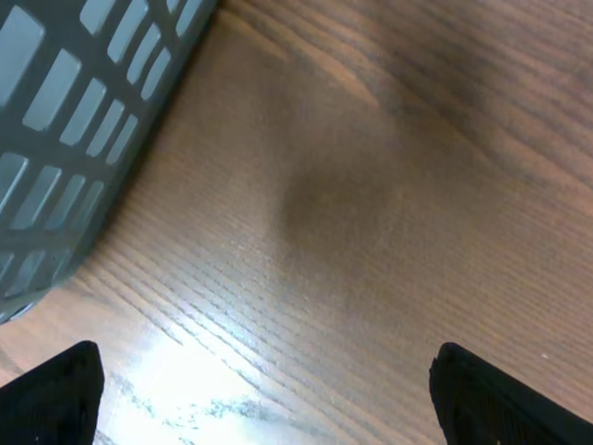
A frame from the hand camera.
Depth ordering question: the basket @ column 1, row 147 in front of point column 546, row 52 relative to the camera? yep
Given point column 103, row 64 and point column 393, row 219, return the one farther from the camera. point column 393, row 219
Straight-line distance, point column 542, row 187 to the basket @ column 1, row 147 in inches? 10.3
